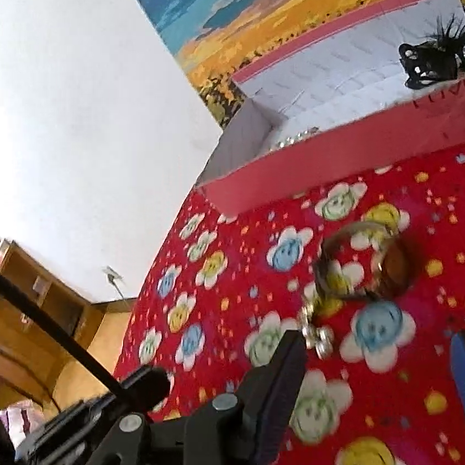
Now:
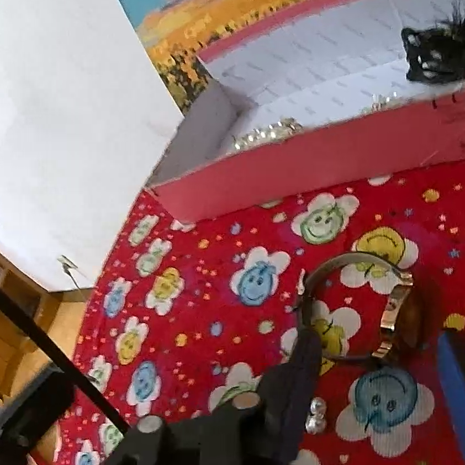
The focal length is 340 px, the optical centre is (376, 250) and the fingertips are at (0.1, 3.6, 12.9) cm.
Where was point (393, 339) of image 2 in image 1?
[381, 275]
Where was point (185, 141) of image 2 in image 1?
[226, 150]
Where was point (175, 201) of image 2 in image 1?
[220, 198]
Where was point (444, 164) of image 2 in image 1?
[434, 152]
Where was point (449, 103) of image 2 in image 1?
[427, 102]
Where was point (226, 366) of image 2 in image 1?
[261, 317]
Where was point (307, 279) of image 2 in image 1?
[324, 246]
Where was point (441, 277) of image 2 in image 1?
[425, 236]
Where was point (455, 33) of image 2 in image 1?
[441, 45]
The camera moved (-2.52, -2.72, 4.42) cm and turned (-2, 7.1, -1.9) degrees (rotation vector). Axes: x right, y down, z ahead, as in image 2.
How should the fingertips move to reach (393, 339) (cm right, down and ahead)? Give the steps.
In image 1: (381, 275)
Lens distortion: small
With the camera's turn undone = (381, 275) rotated by (2, -7.1, 1.9) degrees = (338, 263)
Parallax in y = 263 - 339 = -76 px
Pixels from centre = 263 - 250 = 13 px
Depth = (focal length * move down - pixels from centre * move ahead) / parallax = (340 * (-2.72) - 13 * 4.42) / (-76) = (-924.8 - 57.46) / (-76) = -982.26 / (-76) = 12.9 cm
Right of the camera = (x - centre x) * depth / focal length = (393 - 376) * 12.9 / 340 = 0.6 cm
Down from the camera = (y - centre y) * depth / focal length = (339 - 250) * 12.9 / 340 = 3.4 cm
Offset = (right, down, depth) - fingertips = (0.6, 3.4, 12.9) - (0.1, 3.6, 12.9) = (0.5, -0.2, 0.0) cm
Between the fingers? yes
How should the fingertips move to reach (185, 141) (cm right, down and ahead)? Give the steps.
In image 1: (226, 150)
Lens distortion: too large to triangulate
Depth by eye ≈ 25.8 cm
Right of the camera ≈ -17.1 cm
Down from the camera ≈ -9.8 cm
Offset = (right, down, depth) - fingertips = (-17.1, -9.8, 25.8) - (0.1, 3.6, 12.9) = (-17.2, -13.4, 12.9) cm
Between the fingers? no
